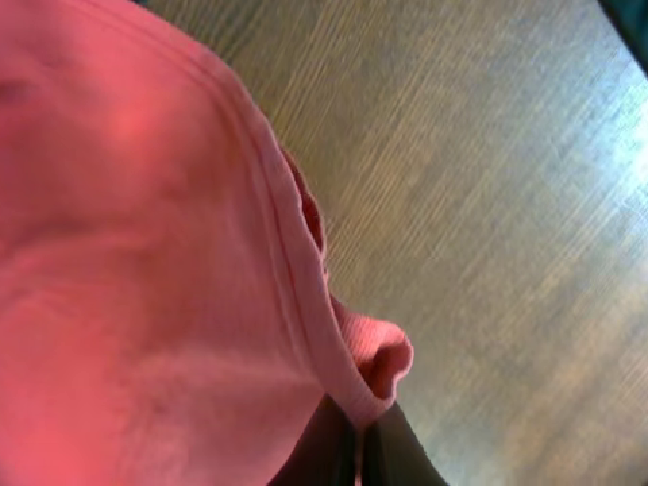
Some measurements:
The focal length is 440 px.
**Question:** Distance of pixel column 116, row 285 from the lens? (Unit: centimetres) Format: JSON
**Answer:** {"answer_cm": 22.9}

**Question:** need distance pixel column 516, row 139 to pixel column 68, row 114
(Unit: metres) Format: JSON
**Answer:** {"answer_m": 0.213}

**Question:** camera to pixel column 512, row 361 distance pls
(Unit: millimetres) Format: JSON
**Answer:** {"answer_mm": 237}

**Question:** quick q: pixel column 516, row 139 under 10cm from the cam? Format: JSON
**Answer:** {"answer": false}

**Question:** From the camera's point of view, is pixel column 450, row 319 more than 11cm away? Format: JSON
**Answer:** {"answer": true}

